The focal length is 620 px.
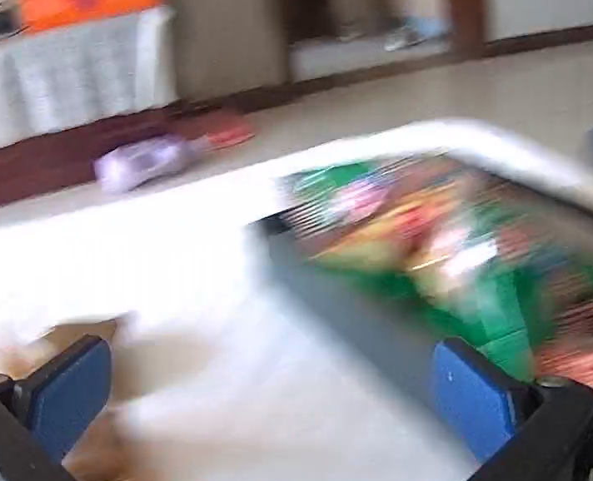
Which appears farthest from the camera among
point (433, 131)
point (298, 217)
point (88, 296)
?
point (433, 131)

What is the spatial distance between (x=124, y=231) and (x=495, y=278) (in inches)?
12.70

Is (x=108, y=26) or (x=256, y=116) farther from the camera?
(x=256, y=116)

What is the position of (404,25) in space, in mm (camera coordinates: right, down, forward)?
(644, -1263, 3495)

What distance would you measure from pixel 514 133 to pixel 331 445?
5.824 feet

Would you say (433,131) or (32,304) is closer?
(32,304)

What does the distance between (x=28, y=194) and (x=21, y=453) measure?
194.7cm

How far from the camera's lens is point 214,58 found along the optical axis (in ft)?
7.423

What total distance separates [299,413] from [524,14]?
2.921m

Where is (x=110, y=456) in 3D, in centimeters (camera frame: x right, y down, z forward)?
(-7.5, 8.9, 23.6)

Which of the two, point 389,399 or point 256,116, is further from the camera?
point 256,116

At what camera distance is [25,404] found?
0.336 ft

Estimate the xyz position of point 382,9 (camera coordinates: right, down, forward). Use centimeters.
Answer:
(54.8, -143.9, 369.7)

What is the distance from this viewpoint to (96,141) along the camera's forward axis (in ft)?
6.065

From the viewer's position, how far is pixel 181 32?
2.174 metres

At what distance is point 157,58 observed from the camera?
1.779 metres

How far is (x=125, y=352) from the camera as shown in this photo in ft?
1.105

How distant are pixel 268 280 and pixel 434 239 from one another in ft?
0.478

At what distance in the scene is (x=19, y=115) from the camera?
5.653 ft

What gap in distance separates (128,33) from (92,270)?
147.4 cm

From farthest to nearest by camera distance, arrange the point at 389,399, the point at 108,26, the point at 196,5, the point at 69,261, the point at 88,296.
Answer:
1. the point at 196,5
2. the point at 108,26
3. the point at 69,261
4. the point at 88,296
5. the point at 389,399

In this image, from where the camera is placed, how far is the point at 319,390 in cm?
29.3

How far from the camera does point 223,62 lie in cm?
228.2
